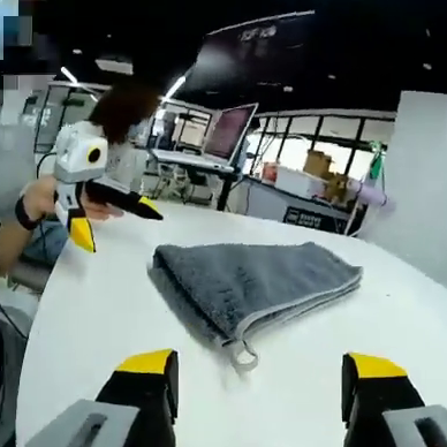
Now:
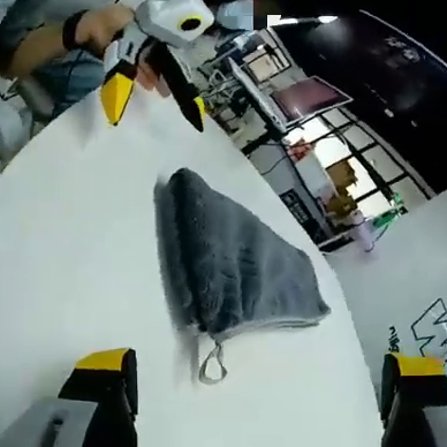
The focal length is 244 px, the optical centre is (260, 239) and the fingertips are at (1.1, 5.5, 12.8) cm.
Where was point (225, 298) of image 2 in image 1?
[228, 306]
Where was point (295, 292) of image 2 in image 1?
[312, 274]
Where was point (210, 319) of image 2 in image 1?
[224, 326]
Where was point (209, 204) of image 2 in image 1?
[188, 257]
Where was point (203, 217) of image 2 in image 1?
[189, 267]
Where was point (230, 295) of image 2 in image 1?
[231, 301]
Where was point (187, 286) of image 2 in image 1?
[198, 316]
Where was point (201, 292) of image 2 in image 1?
[209, 313]
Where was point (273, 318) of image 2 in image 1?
[293, 301]
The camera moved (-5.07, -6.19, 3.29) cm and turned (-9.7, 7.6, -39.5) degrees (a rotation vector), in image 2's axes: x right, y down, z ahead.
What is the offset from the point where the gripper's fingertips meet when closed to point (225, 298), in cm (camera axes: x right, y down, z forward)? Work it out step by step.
Match in image 1: (228, 306)
Lens distortion: small
With the camera's turn undone = (228, 306) rotated by (9.7, -7.6, 39.5) degrees = (175, 221)
Disparity in y = 221 − 298 = -77 px
Pixels from centre = 221 − 239 = -18 px
Depth = (focal length × move down − pixels from centre × move ahead) / disparity = (244 × (-6.19) − (-18) × 3.29) / (-77) = (-1510.36 − (-59.22)) / (-77) = -1451.14 / (-77) = 18.8 cm
Right of the camera ≈ -2.8 cm
Down from the camera ≈ 4.7 cm
From the fingertips = (right, down, depth) − fingertips = (-2.8, 4.7, 18.8) − (1.1, 5.5, 12.8) = (-3.9, -0.8, 6.0) cm
Would closing now pinch that exact spot? no
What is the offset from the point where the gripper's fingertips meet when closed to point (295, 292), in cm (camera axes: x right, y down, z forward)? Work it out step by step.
Match in image 1: (312, 274)
Lens distortion: small
With the camera's turn undone = (312, 274) rotated by (9.7, -7.6, 39.5) degrees = (261, 249)
Disparity in y = 249 − 292 = -43 px
Pixels from centre = 249 − 239 = 10 px
Depth = (focal length × move down − pixels from centre × move ahead) / disparity = (244 × (-6.19) − 10 × 3.29) / (-43) = (-1510.36 − 32.9) / (-43) = -1543.26 / (-43) = 35.9 cm
Right of the camera ≈ 5.2 cm
Down from the camera ≈ 8.0 cm
From the fingertips = (right, down, depth) − fingertips = (5.2, 8.0, 35.9) − (1.1, 5.5, 12.8) = (4.1, 2.5, 23.1) cm
Would closing now pinch that exact spot? no
